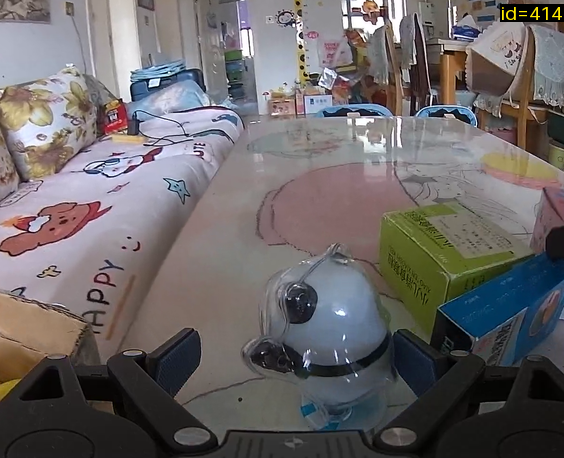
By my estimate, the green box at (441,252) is 7.2 inches from the camera.
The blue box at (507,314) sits 5.3 inches from the camera.
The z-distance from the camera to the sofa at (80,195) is 29.0 inches.
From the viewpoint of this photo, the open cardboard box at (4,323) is 5.8 inches away.
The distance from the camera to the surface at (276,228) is 12.1 inches.
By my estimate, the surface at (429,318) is 7.1 inches from the camera.
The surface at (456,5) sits 94.8 inches from the camera.
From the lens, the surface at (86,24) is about 58.3 inches away.
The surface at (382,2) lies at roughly 146.3 inches from the camera.
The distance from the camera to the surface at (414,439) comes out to 2.2 inches.
